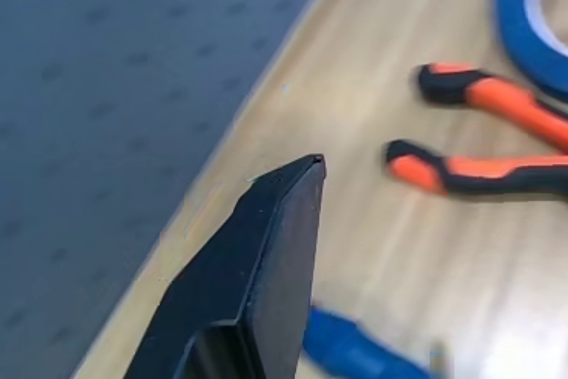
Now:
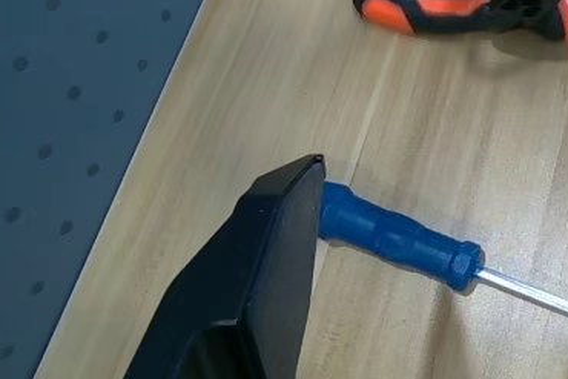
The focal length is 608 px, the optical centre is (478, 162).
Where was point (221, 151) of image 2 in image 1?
hidden
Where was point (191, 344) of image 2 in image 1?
on the gripper
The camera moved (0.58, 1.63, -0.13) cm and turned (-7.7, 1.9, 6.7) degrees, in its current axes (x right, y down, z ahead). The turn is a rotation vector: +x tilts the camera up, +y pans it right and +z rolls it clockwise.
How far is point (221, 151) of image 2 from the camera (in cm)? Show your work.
Same point in image 1: hidden, so can't triangulate
Depth by eye ~ 26.9 cm
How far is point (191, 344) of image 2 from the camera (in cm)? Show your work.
Same point in image 1: it moves with the camera, so can't triangulate
Depth by eye ~ 7.5 cm
